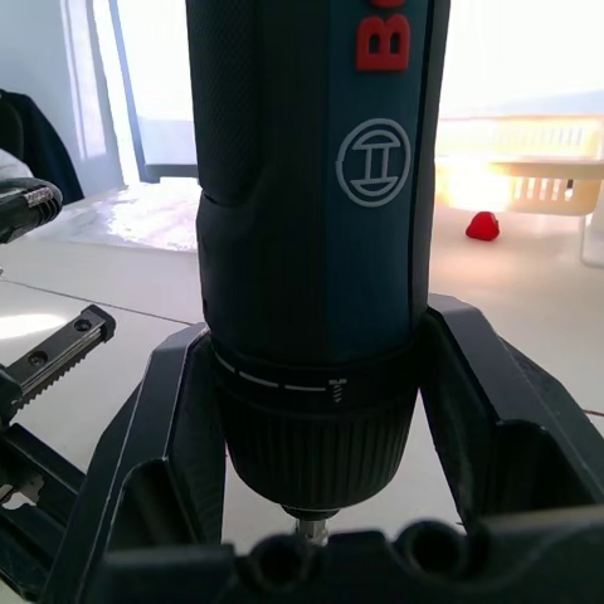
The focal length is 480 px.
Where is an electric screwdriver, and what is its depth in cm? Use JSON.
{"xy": [316, 93], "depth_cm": 6.2}
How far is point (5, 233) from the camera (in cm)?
14.2
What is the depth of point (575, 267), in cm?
44.4
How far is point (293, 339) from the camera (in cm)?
7.4
